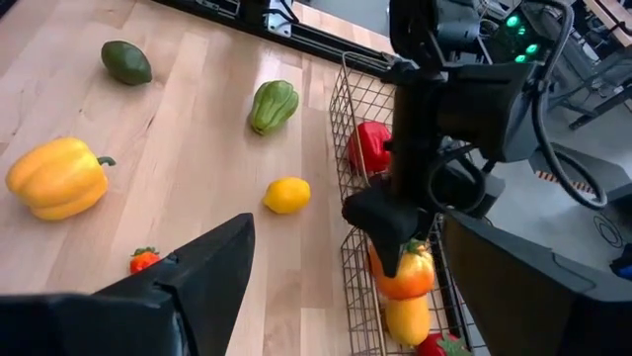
<question>Q: in the gripper's own frame, how should the end effector translate to align with the basket at (400, 259)? Answer in millimeters. Answer in a sentence.</question>
<answer>Move 80 mm to the right and 149 mm down to align with the basket at (400, 259).</answer>
<question>The basket at (400, 259): how far in front of the fingers, along the direction the hand points? Answer in millimeters. Tell me briefly.</question>
<answer>It's 197 mm.</answer>
